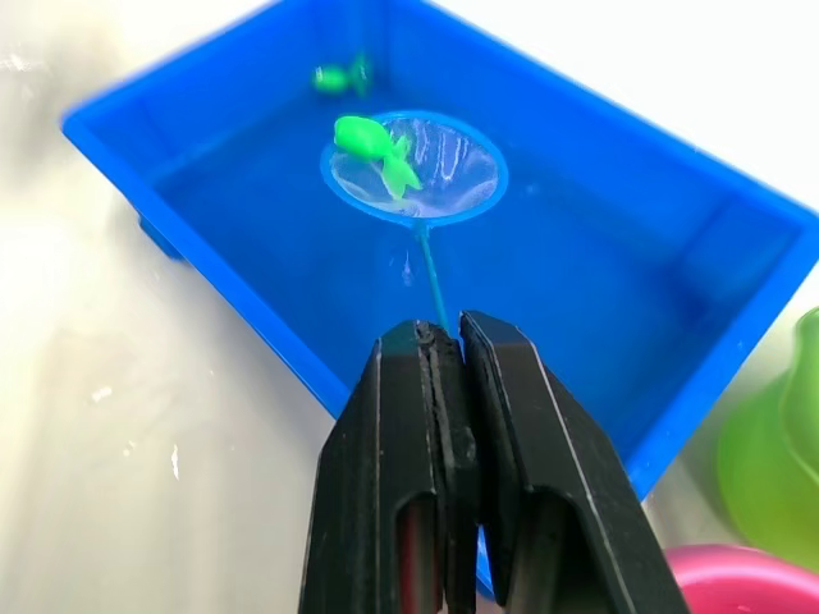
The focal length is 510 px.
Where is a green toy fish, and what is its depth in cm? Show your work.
Location: (330, 79)
Opposite edges: (314, 75), (369, 75)
Apparent size = 369 - 314 = 55 px
True size ≈ 3.7 cm
Distance = focal length · true size / apparent size = 510 · 3.7 / 55 = 34.3 cm
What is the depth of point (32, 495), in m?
0.235
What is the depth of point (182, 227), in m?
0.212
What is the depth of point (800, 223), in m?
0.215
